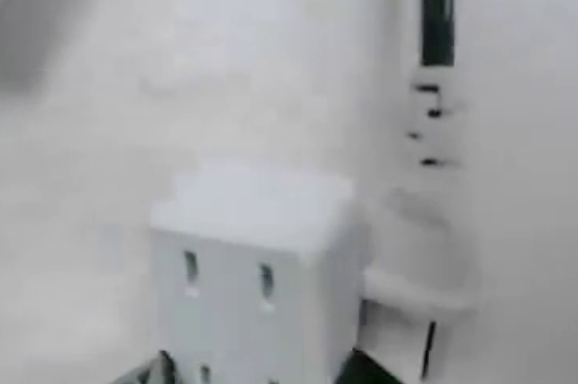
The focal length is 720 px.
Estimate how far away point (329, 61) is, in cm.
12.2
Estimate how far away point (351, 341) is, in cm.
12.4
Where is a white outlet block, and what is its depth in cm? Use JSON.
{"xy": [256, 289], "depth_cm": 11.1}
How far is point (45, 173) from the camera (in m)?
0.132
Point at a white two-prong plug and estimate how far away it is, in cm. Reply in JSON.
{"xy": [412, 265], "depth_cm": 12.0}
